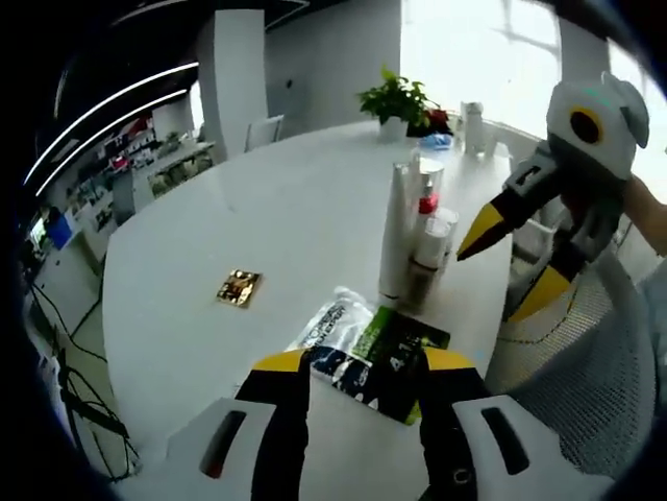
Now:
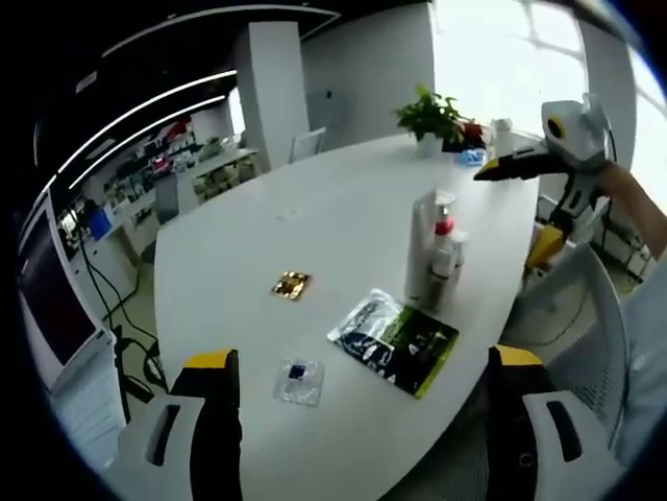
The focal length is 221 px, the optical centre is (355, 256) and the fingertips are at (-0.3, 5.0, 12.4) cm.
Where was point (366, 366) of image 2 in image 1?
[338, 390]
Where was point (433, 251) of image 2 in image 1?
[416, 234]
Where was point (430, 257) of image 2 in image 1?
[413, 242]
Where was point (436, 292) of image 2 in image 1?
[419, 288]
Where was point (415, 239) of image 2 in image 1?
[394, 219]
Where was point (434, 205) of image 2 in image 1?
[417, 174]
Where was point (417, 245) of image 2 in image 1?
[396, 227]
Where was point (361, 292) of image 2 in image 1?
[323, 293]
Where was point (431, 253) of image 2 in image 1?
[415, 237]
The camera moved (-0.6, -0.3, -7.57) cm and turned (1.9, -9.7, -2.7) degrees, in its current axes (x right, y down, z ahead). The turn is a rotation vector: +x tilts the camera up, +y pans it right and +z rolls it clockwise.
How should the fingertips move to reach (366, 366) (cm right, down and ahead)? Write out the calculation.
Match in image 1: (338, 390)
Lens distortion: too large to triangulate
Estimated depth ≈ 26.7 cm
Right of the camera ≈ 1.4 cm
Down from the camera ≈ 14.5 cm
From the fingertips = (right, down, depth) - fingertips = (1.4, 14.5, 26.7) - (-0.3, 5.0, 12.4) = (1.7, 9.5, 14.3) cm
Between the fingers? no
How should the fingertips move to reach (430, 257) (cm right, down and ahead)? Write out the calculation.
Match in image 1: (413, 242)
Lens distortion: too large to triangulate
Estimated depth ≈ 26.6 cm
Right of the camera ≈ 9.5 cm
Down from the camera ≈ 0.0 cm
From the fingertips = (right, down, depth) - fingertips = (9.5, 0.0, 26.6) - (-0.3, 5.0, 12.4) = (9.8, -5.0, 14.2) cm
Between the fingers? no
